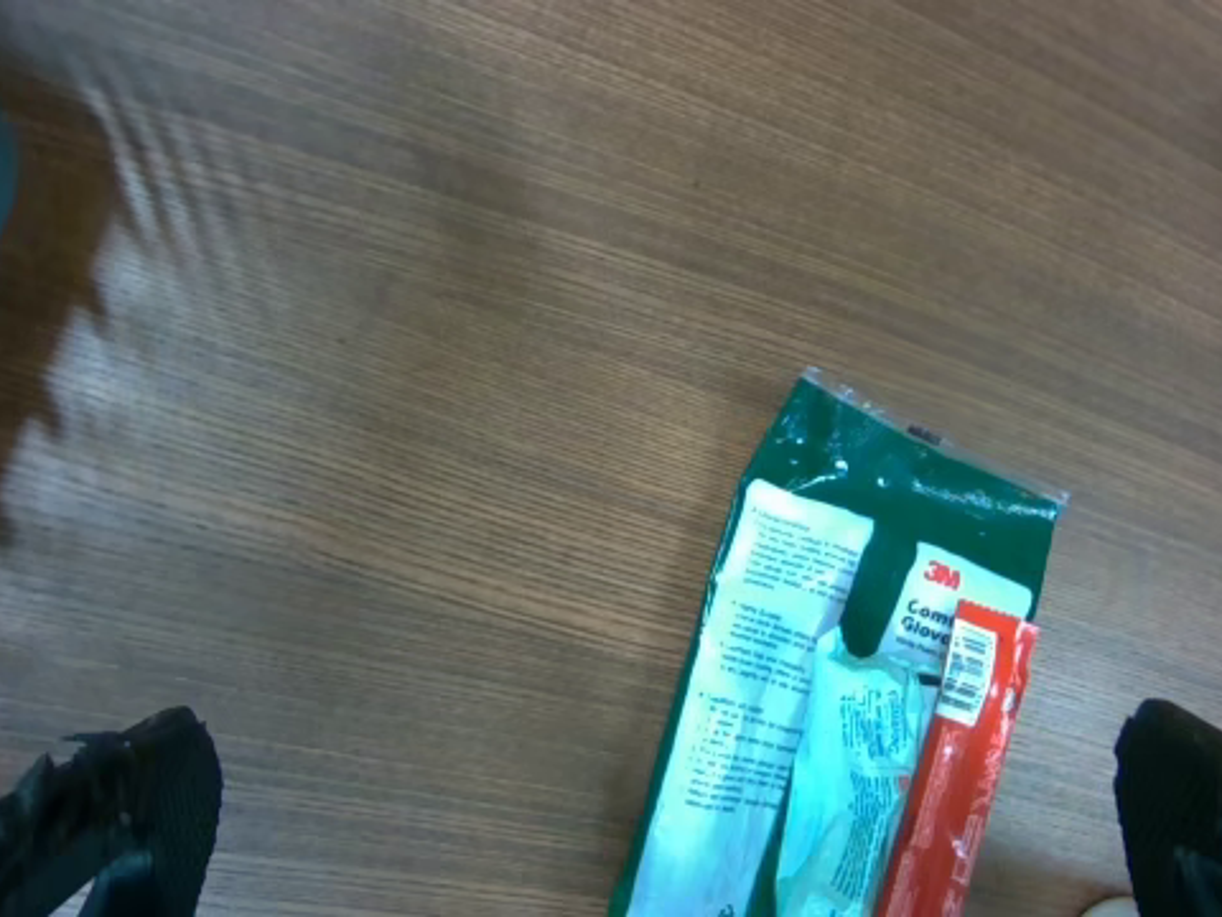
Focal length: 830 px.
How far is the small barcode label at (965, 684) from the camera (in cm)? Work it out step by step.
Real size ≈ 3.2 cm
Endpoints: (958, 723), (976, 628)
Size in the image = √((976 - 958)² + (723 - 628)²) = 97 px
Depth = focal length · real size / size in the image = 830 · 3.2 / 97 = 27.4 cm
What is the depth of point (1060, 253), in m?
0.361
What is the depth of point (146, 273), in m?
0.262
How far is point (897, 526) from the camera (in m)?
0.316
